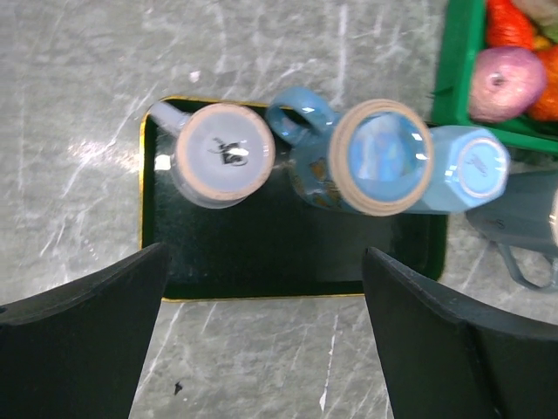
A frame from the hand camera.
The side of the image the blue cup at column 363, row 161 must move toward to reach the green crate at column 466, row 15 is the right.
To place the grey-white cup at column 223, row 148 at the blue cup at column 363, row 161, the robot would have to move it horizontally to the right in the image.
Since the blue cup at column 363, row 161 won't move, the black tray at column 272, row 244 must go to the right in the image to meet it.
In this shot, the vertical image direction of the grey-white cup at column 223, row 148 with respect to the black tray at column 272, row 244 is up.
The way the black tray at column 272, row 244 must go, vertically in the frame, to land at the blue cup at column 363, row 161 is up.
Vertical direction of the green crate at column 466, row 15 from the blue cup at column 363, row 161 in the frame: up
With the black tray at column 272, row 244 as reference, camera depth of the blue cup at column 363, row 161: closer.
